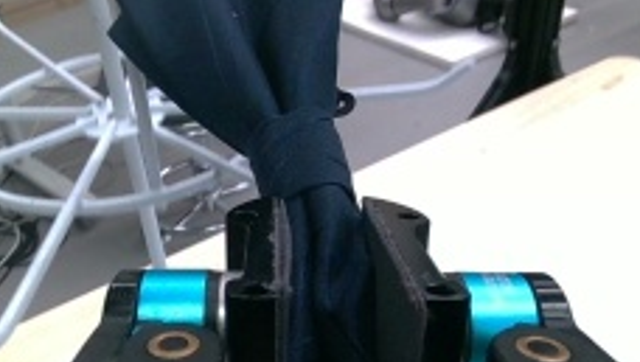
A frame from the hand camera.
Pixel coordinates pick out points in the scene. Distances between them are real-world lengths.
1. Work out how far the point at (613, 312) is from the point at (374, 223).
34.2 centimeters.
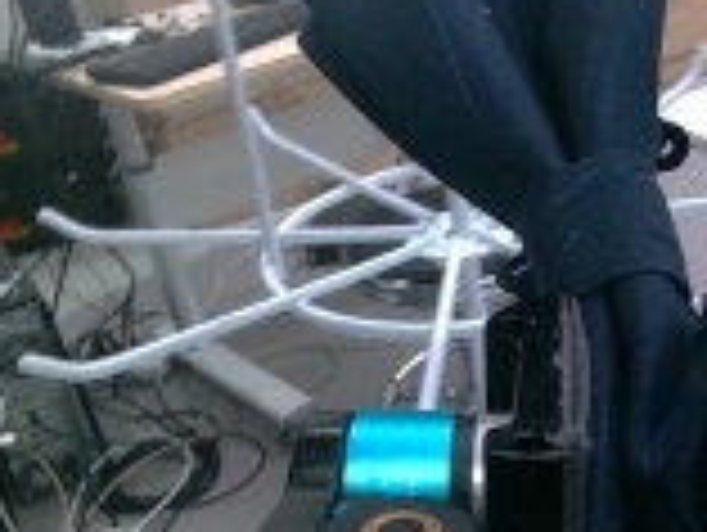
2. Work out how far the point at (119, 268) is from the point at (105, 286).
9.2 centimeters.
